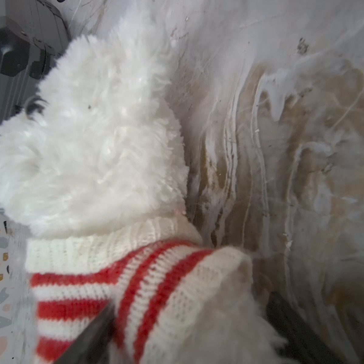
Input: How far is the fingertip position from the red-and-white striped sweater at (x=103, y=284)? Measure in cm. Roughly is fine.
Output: 4
